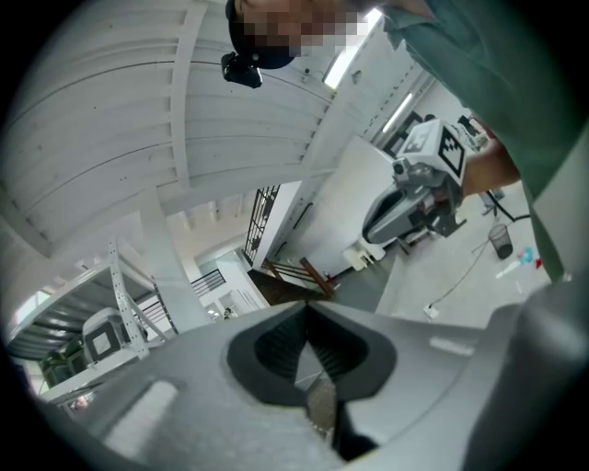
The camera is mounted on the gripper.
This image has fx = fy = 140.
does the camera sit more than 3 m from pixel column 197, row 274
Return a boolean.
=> true
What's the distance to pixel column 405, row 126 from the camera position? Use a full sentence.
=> Relative to the camera, pixel column 405, row 126 sits at a depth of 3.47 m.
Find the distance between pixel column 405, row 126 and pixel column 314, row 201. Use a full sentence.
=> The actual distance between pixel column 405, row 126 and pixel column 314, row 201 is close to 4.43 m.
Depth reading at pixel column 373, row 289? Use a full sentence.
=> The depth at pixel column 373, row 289 is 2.42 m.
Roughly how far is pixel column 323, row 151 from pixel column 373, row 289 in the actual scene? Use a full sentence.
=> The estimated distance from pixel column 373, row 289 to pixel column 323, row 151 is 2.97 m.
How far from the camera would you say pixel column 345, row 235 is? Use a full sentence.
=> Relative to the camera, pixel column 345, row 235 sits at a depth of 3.98 m.
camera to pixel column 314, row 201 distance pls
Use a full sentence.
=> Pixel column 314, row 201 lies at roughly 4.24 m from the camera.
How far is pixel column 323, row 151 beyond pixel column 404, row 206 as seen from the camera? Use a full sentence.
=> The distance from the camera to pixel column 323, row 151 exceeds that to pixel column 404, row 206 by 2.46 m.
